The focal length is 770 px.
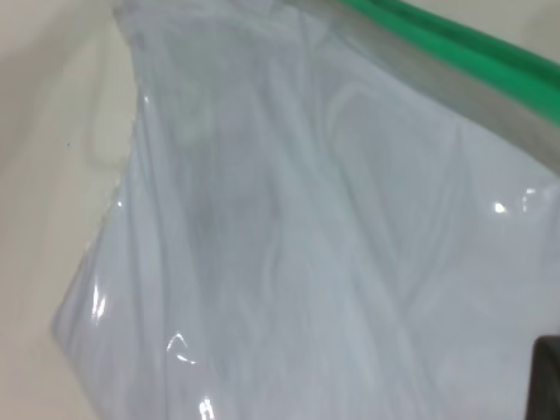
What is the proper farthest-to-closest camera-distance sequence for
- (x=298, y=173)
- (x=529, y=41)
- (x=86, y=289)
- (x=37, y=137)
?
(x=37, y=137)
(x=86, y=289)
(x=298, y=173)
(x=529, y=41)

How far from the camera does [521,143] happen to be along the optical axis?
263 millimetres

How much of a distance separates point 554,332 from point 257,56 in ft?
0.624

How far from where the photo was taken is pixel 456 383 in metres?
0.252

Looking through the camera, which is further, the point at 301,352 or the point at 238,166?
the point at 238,166

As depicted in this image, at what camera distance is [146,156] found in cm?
39.2

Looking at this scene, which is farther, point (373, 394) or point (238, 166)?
point (238, 166)

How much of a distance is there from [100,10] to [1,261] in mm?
158

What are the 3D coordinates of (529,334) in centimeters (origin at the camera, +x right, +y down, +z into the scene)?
(7.7, 3.9, 24.0)

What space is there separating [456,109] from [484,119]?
0.012 metres

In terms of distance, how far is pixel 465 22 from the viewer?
0.944 ft

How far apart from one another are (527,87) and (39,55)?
336mm

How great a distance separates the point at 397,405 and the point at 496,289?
2.05 inches

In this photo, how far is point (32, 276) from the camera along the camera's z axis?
41.8cm

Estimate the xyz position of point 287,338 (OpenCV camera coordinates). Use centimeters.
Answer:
(0.3, 5.0, 30.2)

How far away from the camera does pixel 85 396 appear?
0.363 m

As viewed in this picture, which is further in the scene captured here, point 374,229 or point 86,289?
point 86,289

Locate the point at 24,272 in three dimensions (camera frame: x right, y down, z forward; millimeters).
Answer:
(-138, 34, 424)

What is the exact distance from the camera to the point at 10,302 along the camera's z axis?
0.422 metres

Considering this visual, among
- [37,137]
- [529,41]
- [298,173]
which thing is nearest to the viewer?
[529,41]

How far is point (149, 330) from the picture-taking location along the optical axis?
0.352 meters

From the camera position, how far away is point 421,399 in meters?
0.258
